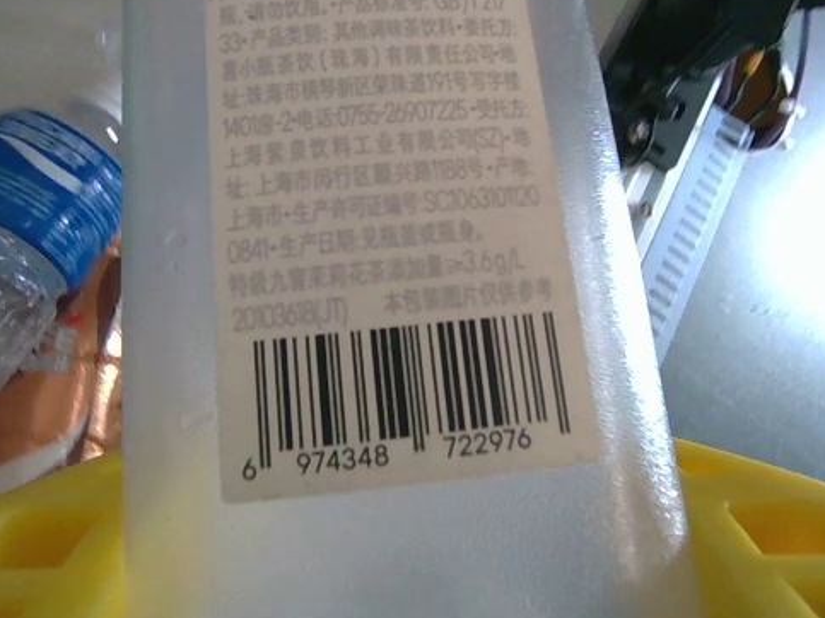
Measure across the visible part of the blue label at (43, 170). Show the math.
True size ≈ 4.5 cm
Endpoints: (7, 230), (69, 128)
Size in the image = √((69 - 7)² + (230 - 128)²) = 119 px
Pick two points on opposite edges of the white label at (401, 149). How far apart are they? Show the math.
True size ≈ 3.5 cm
Endpoints: (212, 156), (550, 144)
Size in the image = √((550 - 212)² + (156 - 144)²) = 338 px
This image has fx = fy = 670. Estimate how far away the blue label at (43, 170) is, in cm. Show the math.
Distance = focal length · true size / size in the image = 670 · 4.5 / 119 = 25.3 cm
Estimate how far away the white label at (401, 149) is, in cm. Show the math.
Distance = focal length · true size / size in the image = 670 · 3.5 / 338 = 6.9 cm
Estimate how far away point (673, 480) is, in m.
0.07
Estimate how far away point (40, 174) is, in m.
0.25
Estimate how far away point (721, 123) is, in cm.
46.7
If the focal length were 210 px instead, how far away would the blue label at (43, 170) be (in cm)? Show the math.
Distance = focal length · true size / size in the image = 210 · 4.5 / 119 = 7.9 cm
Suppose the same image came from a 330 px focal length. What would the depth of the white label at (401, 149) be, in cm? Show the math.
Distance = focal length · true size / size in the image = 330 · 3.5 / 338 = 3.4 cm
